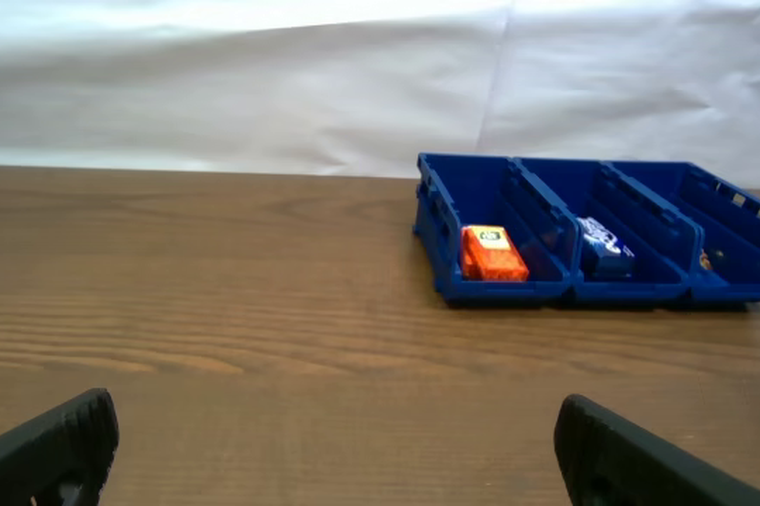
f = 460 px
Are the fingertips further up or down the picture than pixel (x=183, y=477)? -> up
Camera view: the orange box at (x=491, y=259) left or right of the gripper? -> right
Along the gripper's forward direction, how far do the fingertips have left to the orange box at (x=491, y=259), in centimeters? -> 27.0
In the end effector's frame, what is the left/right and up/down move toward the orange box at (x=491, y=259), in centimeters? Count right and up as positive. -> 11.8, -9.7
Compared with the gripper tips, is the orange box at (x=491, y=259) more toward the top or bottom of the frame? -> top
